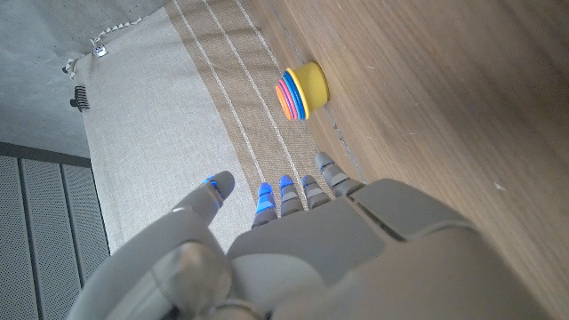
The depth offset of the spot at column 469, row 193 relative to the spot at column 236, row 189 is -53.1 cm.
